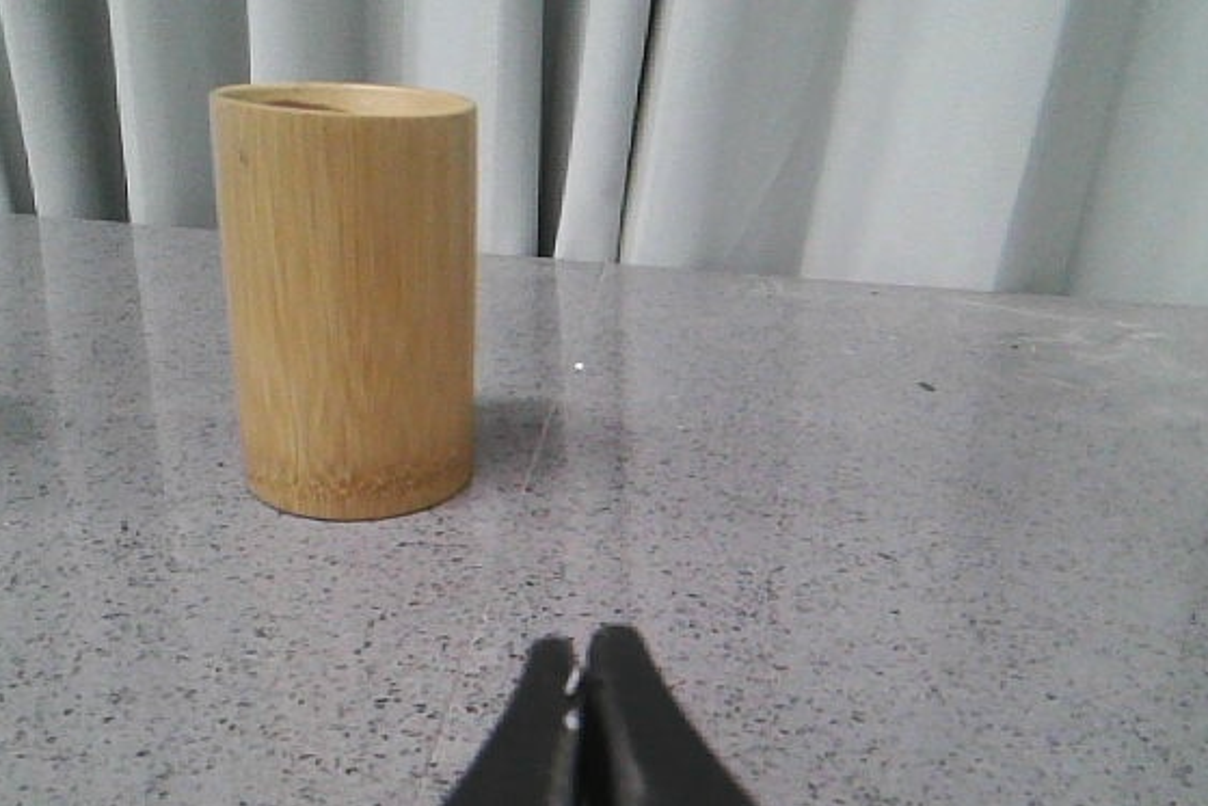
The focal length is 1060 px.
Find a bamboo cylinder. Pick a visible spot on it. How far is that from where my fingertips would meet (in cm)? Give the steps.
Where the fingertips would meet: at (605, 714), depth ≈ 11.7 cm
Bamboo cylinder: at (342, 178), depth ≈ 29.3 cm
Ahead = object depth − fingertip depth = 29.3 − 11.7 = 17.6 cm
Right of the fingertips ≈ -6.8 cm
Down from the fingertips ≈ -9.9 cm
Distance = √(ahead² + right² + down²) = √(17.6² + (-6.8)² + (-9.9)²) = 21.3 cm
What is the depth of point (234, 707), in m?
0.258
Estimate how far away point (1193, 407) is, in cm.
48.8
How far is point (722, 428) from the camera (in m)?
0.435
